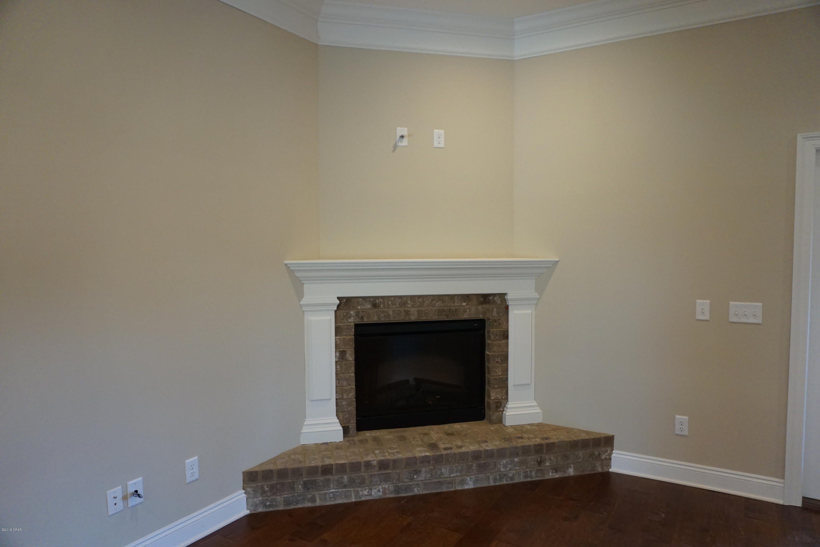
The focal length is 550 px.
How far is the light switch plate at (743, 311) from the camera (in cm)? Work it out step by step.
Edge pixels: (728, 312), (762, 313)
Physical size ≈ 19.3 cm
Apparent size = √((762 - 728)² + (313 - 312)²) = 34 px
Depth = focal length × physical size / apparent size = 550 × 19.3 / 34 = 312.2 cm
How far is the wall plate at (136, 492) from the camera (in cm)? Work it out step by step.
Edge pixels: (134, 479), (135, 505)
Physical size ≈ 11.8 cm
Apparent size = √((135 - 134)² + (505 - 479)²) = 26 px
Depth = focal length × physical size / apparent size = 550 × 11.8 / 26 = 249.6 cm
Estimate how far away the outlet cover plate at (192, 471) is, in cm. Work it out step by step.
Edge pixels: (191, 457), (192, 481)
Physical size ≈ 11.8 cm
Apparent size = √((192 - 191)² + (481 - 457)²) = 24 px
Depth = focal length × physical size / apparent size = 550 × 11.8 / 24 = 270.4 cm
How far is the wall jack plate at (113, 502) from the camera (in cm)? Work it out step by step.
Edge pixels: (120, 486), (109, 515)
Physical size ≈ 13.6 cm
Apparent size = √((120 - 109)² + (515 - 486)²) = 31 px
Depth = focal length × physical size / apparent size = 550 × 13.6 / 31 = 241.3 cm
